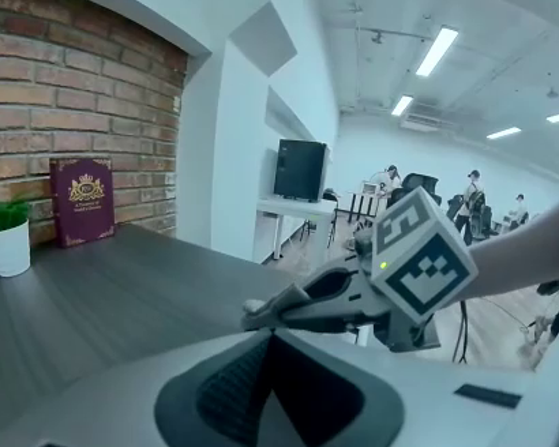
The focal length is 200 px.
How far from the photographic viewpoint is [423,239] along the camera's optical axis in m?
0.13

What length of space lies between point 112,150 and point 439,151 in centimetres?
588.2

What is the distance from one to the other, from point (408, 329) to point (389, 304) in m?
0.03

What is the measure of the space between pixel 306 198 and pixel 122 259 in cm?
141.6

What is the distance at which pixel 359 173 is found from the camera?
189.33 inches

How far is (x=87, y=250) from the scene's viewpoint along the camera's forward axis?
384mm

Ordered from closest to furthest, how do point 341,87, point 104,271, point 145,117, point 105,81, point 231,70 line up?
point 104,271 → point 105,81 → point 145,117 → point 231,70 → point 341,87

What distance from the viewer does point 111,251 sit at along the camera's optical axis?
405 mm

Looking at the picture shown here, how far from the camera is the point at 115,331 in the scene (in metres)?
0.20

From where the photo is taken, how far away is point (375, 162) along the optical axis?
466.5cm

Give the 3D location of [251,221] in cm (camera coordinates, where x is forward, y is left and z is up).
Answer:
(113.7, 15.5, 1.2)

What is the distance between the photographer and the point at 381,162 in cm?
462.3

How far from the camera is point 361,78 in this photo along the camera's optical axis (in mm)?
3565

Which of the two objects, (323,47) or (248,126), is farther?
(323,47)

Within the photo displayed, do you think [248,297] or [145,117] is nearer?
[248,297]

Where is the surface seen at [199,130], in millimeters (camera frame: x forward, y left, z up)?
(728, 306, 366)

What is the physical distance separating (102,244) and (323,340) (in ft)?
1.92

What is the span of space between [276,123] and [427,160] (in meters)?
4.46

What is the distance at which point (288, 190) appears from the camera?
1675mm

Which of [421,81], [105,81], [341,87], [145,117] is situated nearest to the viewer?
[105,81]

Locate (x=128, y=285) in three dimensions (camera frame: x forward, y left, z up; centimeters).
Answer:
(30.5, 26.7, -11.0)

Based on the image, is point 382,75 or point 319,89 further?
point 382,75

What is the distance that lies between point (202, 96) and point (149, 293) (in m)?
0.74
